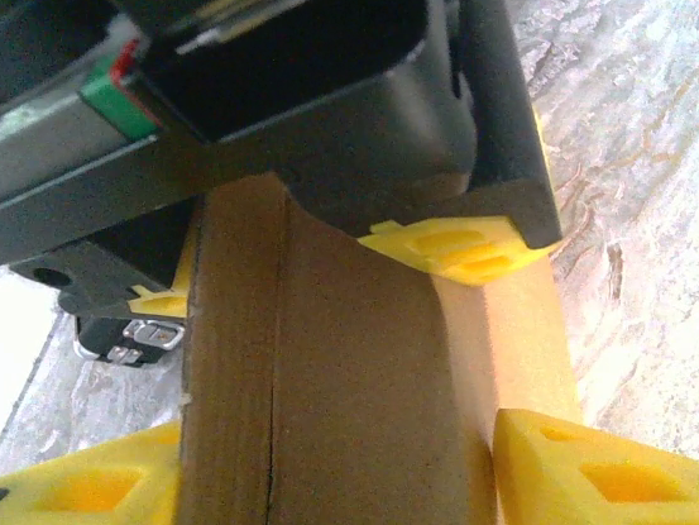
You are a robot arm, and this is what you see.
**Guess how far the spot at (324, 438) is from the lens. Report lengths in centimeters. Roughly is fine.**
8 centimeters

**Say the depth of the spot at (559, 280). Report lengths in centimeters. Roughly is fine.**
22 centimeters

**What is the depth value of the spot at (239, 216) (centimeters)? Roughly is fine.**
9 centimeters

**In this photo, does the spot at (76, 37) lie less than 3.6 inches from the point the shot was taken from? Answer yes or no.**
yes

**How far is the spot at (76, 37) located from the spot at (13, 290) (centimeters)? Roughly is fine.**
59 centimeters

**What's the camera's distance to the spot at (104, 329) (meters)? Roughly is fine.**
0.34 meters

